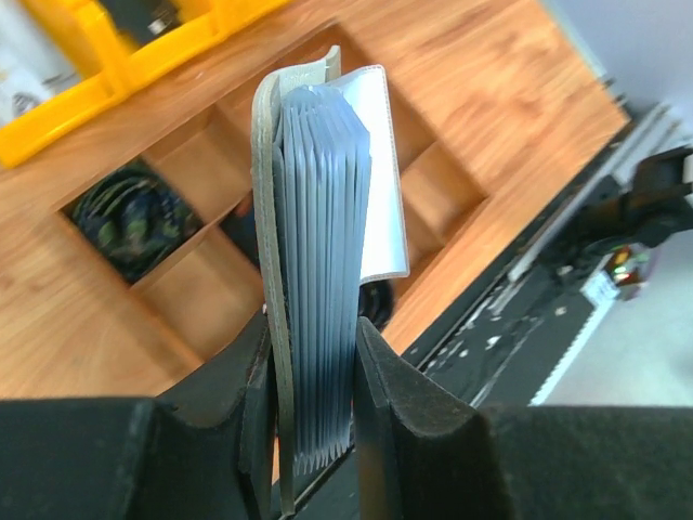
1. Which one's nearer, the surface at (586, 468) or the surface at (213, 382)?
The surface at (586, 468)
2. Q: distance between the surface at (368, 295) and the surface at (213, 382) (cm)?
Approx. 34.4 cm
3. Distance of the surface at (368, 295) from the lens (cm)?
Approx. 42.9 cm
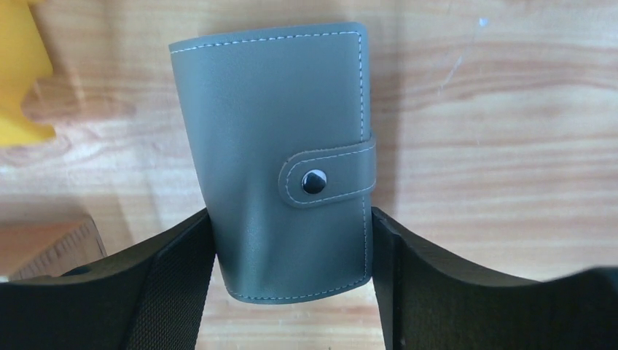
4. Which one's nearer, the surface at (163, 84) or the surface at (249, 195)?
The surface at (249, 195)
5. Q: distance between the surface at (163, 84) and the surface at (249, 195) (cm)?
Approx. 7.1 cm
6. Distance of the surface at (178, 270) from the lens (cm)?
Approx. 10.1 cm
